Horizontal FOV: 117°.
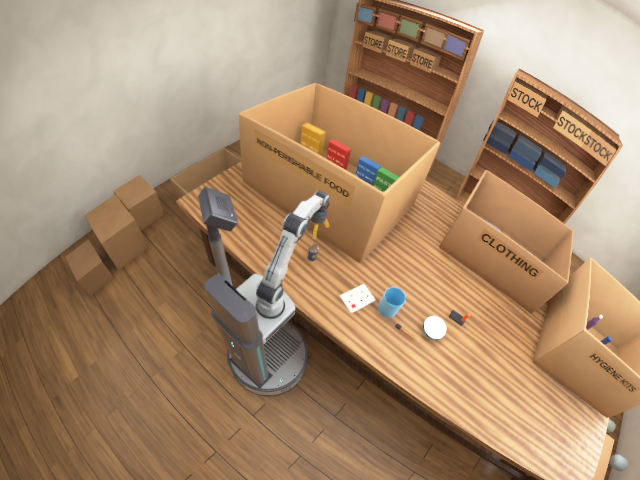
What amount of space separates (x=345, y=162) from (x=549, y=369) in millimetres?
2151

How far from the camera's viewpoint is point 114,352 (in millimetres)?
2055

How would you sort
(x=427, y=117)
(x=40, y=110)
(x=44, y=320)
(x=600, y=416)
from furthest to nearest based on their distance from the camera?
(x=427, y=117) > (x=44, y=320) > (x=40, y=110) > (x=600, y=416)

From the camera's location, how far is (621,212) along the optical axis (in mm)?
2612

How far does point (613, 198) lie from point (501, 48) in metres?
2.289

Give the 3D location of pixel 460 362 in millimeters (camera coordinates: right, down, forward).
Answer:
(823, 718, 1607)

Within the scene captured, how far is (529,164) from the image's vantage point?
2.771 m

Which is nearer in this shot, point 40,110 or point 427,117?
point 40,110

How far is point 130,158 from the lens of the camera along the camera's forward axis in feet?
9.025

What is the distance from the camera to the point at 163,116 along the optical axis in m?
2.797

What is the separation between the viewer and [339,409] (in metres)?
2.056

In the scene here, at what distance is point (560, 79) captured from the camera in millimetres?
2419

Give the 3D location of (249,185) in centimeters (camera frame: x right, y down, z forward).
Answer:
(-53.6, -41.4, 230.8)

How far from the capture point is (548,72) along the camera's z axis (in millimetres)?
2474

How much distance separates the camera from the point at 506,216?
2.224m

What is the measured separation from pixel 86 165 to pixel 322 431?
3090mm

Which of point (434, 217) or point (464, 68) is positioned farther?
point (464, 68)

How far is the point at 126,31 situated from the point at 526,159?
4079 mm

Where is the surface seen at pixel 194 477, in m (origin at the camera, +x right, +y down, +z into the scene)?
(-0.866, 1.639, 1.594)

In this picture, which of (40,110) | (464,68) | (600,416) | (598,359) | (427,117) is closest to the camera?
(598,359)

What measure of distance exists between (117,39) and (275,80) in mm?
2263

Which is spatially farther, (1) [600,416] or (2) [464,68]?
(2) [464,68]

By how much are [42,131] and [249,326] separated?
8.156 ft
